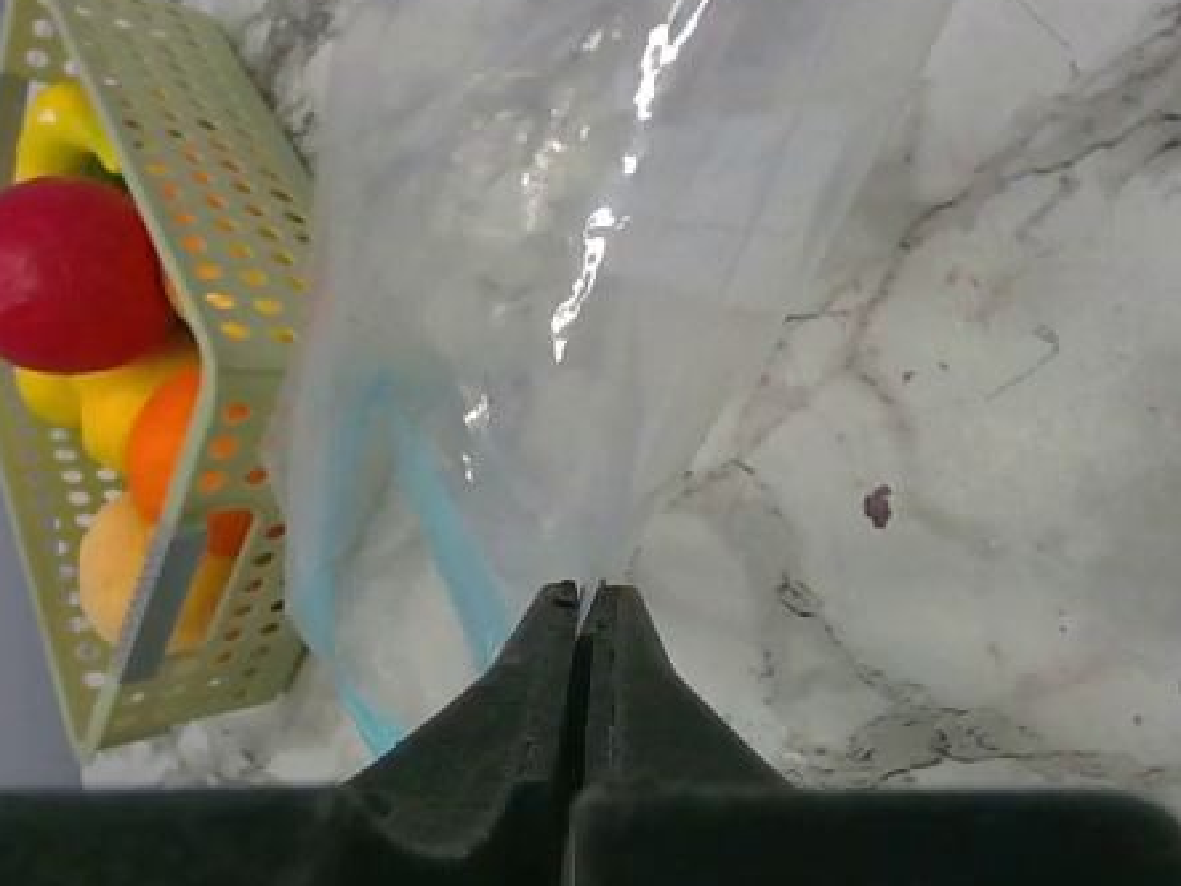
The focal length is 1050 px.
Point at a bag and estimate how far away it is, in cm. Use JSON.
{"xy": [623, 78], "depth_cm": 29.5}
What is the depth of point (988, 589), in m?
0.220
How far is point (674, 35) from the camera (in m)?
0.280
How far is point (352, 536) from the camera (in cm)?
40.1
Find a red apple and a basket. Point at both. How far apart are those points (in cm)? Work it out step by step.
Red apple: at (57, 270), depth ≈ 37.0 cm
Basket: at (216, 179), depth ≈ 37.6 cm
Difference in the image plane ≈ 6.5 cm
Depth difference = 37.6 - 37.0 = 0.6 cm
Distance = √(difference in the image plane² + depth difference²) = √(6.5² + 0.6²) = 6.5 cm
